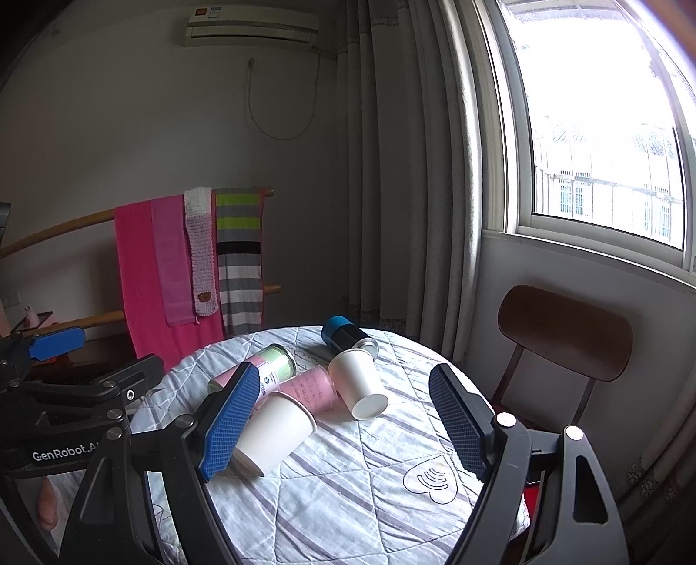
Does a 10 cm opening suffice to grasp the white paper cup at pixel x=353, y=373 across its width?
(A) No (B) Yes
B
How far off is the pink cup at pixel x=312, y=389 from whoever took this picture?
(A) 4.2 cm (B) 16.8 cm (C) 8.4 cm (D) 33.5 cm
D
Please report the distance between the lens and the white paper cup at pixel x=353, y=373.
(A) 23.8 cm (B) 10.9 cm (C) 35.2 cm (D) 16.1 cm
C
